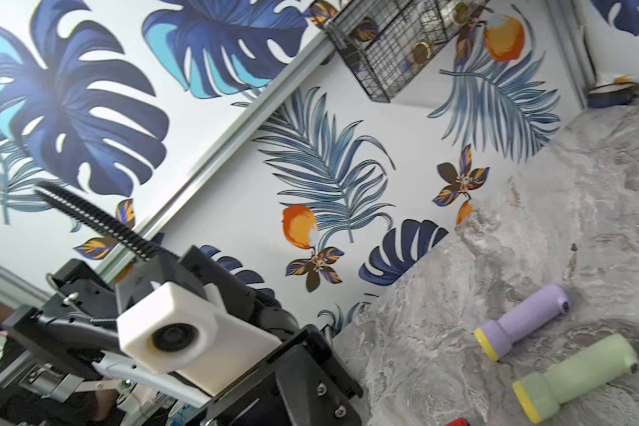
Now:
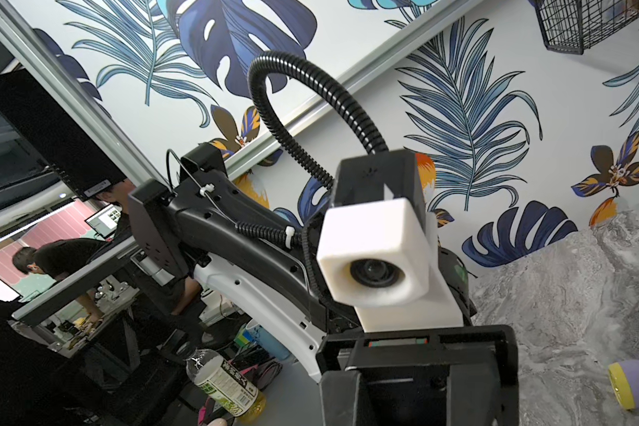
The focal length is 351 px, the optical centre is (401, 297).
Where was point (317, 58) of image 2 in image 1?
[178, 145]
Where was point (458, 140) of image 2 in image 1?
[326, 186]
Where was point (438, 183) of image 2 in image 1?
[321, 225]
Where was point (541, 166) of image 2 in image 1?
[402, 190]
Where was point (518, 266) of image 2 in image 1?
[407, 277]
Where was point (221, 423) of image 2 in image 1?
out of view
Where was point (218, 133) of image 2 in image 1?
[93, 234]
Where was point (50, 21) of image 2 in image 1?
out of view
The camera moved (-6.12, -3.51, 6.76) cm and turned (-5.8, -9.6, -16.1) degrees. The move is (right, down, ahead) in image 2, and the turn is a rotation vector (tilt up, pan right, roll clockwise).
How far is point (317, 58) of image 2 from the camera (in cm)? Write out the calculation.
Match in image 1: (178, 145)
Lens distortion: small, but non-square pixels can throw off triangulation
Depth by eye ≈ 54.0 cm
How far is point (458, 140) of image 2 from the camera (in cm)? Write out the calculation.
Match in image 1: (326, 186)
Lens distortion: small, but non-square pixels can throw off triangulation
Depth by eye ≈ 61.0 cm
